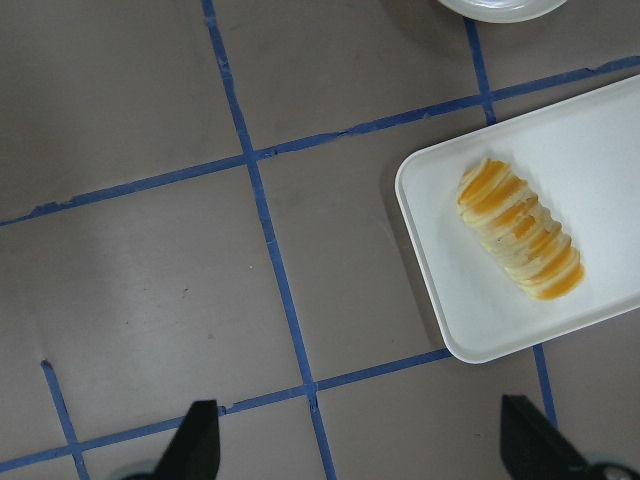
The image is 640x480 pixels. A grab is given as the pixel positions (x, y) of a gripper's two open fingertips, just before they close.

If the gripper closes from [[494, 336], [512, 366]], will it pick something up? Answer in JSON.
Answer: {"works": true}

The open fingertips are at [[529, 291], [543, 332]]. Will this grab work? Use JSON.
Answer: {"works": false, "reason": "misses"}

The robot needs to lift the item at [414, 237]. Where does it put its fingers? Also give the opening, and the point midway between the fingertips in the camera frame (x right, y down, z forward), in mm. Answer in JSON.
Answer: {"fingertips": [[396, 252], [437, 248]], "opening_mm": 42, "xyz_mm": [91, 14, 461]}

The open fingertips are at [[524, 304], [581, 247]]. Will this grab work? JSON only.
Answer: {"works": false, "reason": "off_balance"}

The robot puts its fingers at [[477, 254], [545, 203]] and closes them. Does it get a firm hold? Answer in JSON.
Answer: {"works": true}

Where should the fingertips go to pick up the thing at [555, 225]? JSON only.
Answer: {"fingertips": [[479, 259], [547, 201]]}

